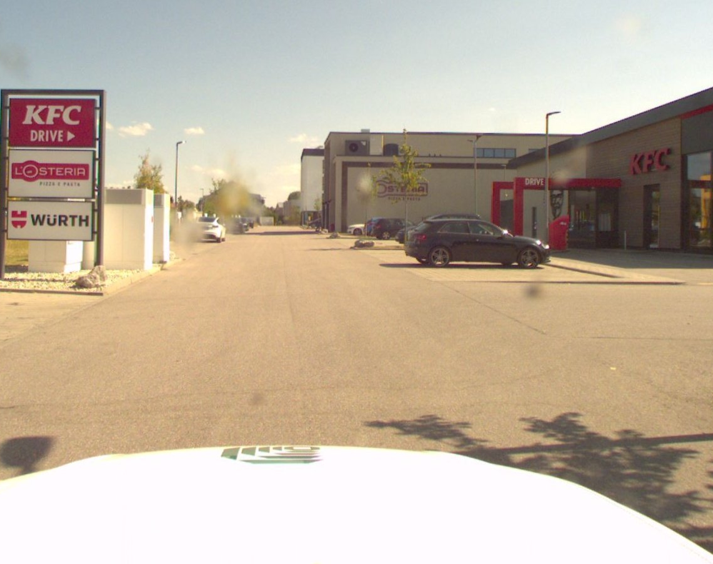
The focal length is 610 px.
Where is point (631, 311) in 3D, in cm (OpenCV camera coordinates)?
(426, 40, 1062)

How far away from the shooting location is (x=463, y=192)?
5566cm

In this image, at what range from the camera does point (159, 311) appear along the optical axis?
31.9 ft

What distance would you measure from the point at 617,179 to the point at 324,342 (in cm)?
2799

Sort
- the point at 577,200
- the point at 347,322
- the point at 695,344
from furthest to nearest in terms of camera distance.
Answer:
the point at 577,200 > the point at 347,322 > the point at 695,344

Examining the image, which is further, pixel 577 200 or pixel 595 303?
pixel 577 200

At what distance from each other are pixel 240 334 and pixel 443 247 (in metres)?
11.1

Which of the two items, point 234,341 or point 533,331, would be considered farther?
point 533,331

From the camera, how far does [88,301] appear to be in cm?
1102

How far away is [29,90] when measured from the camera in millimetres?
12408

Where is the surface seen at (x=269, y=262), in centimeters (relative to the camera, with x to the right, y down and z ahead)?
(-304, -65, 2000)

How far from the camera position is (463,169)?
55.5 m

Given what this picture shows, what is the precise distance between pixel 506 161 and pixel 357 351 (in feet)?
170

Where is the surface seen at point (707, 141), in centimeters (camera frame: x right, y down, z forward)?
(1352, -561, 2591)

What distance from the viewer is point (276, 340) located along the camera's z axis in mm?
7648

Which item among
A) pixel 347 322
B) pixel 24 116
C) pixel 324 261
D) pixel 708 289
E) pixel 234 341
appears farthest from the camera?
pixel 324 261

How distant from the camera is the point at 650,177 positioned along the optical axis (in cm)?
2969

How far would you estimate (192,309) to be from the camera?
10038mm

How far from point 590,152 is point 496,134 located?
25397mm

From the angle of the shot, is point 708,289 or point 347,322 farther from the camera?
point 708,289

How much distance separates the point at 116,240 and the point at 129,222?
23.9 inches

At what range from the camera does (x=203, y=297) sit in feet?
38.0

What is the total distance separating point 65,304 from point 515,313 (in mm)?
7710
